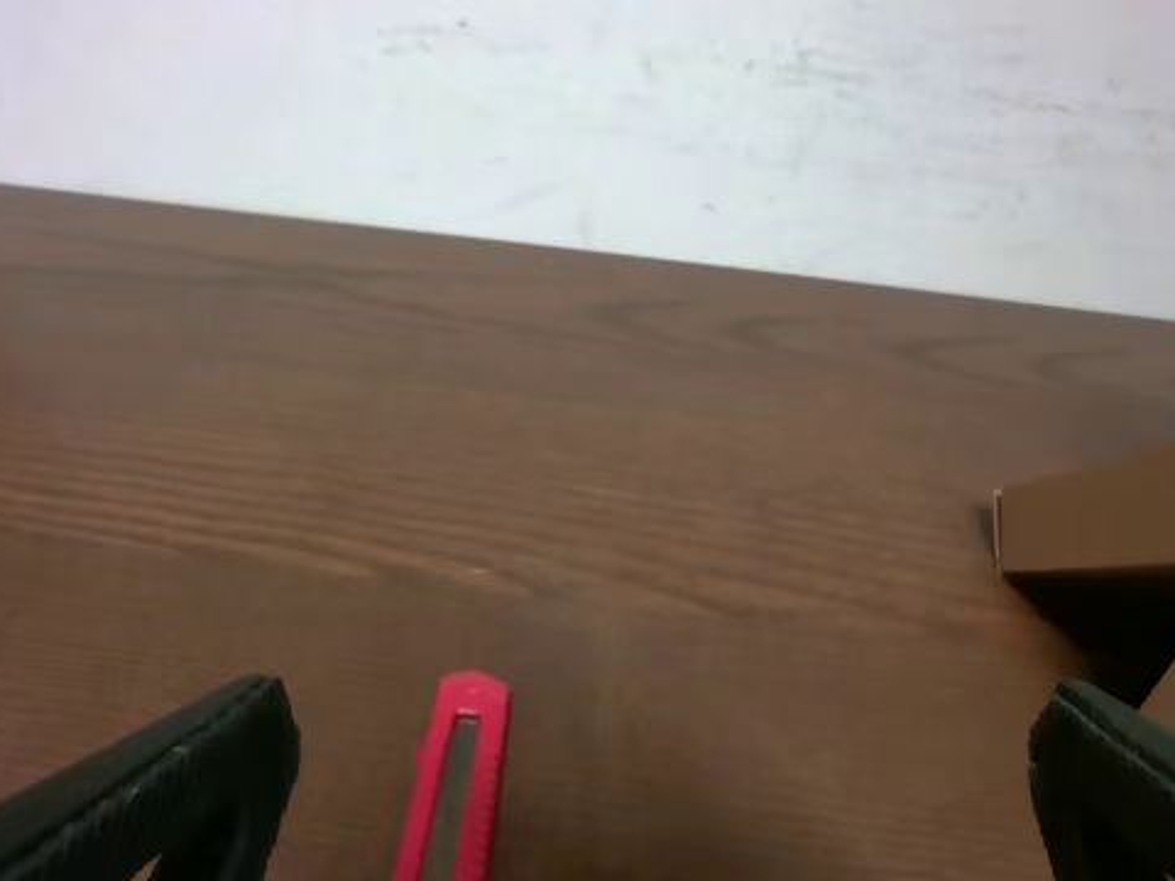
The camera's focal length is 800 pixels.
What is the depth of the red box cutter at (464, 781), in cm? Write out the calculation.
Actual size: about 2.5 cm
Edge pixels: (419, 772), (499, 788)
Size in the image = sqrt((499 - 419)^2 + (788 - 772)^2) = 82 px
Distance from the camera = focal length * actual size / size in the image = 800 * 2.5 / 82 = 24.4 cm
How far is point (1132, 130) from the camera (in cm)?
51.4
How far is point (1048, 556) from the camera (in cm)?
31.4
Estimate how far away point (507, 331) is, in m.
0.482
